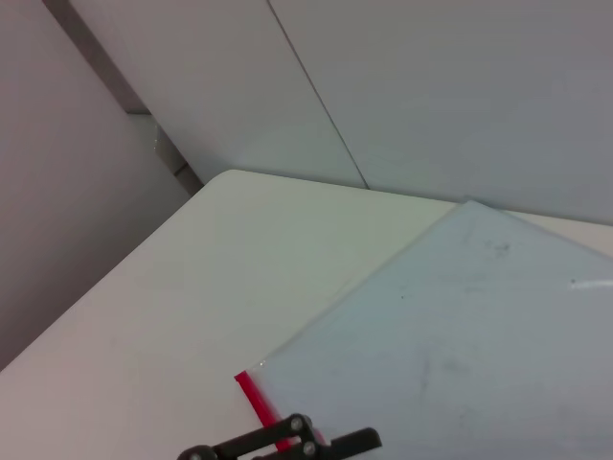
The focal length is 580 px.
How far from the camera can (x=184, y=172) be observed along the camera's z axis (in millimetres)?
988

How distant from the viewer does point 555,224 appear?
0.422m

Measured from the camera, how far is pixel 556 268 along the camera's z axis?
391mm

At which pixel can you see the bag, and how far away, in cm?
[460, 327], 39.3 cm

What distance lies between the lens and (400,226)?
0.511 meters

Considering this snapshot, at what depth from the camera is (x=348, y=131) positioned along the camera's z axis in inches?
20.77

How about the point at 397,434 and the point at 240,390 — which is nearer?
the point at 397,434

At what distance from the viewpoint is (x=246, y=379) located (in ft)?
1.487

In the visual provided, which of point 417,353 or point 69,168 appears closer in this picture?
point 417,353

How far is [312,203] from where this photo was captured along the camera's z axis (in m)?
0.618

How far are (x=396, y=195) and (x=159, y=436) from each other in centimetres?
29.3

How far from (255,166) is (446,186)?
1.046ft

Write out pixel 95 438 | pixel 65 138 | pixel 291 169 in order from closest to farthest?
pixel 95 438
pixel 291 169
pixel 65 138

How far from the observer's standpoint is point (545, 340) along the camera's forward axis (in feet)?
1.160

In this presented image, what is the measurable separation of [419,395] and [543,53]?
0.711 ft

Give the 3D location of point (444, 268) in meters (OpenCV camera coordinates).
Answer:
(0.101, 0.029, 0.443)

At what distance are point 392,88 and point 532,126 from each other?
0.363 feet

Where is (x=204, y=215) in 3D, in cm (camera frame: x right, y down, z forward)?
(-13.6, -2.0, 72.7)
